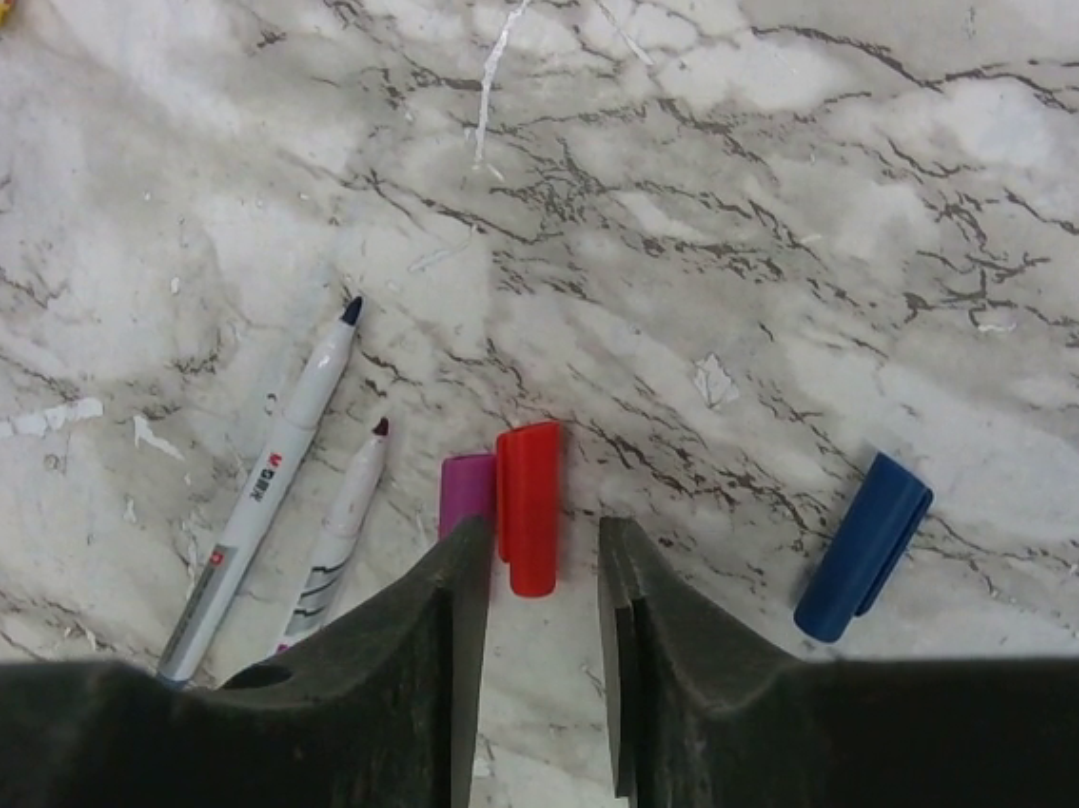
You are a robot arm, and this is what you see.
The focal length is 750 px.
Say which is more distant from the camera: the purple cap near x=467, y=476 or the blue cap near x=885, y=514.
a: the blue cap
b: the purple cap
b

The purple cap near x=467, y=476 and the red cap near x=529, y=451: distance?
17 mm

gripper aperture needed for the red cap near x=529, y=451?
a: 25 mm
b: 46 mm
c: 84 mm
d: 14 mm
d

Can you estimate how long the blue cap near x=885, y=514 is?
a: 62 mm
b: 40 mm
b

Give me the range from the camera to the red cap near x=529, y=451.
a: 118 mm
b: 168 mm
b

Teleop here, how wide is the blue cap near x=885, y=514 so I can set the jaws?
14 mm

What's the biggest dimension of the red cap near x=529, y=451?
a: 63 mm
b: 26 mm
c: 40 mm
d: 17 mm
c

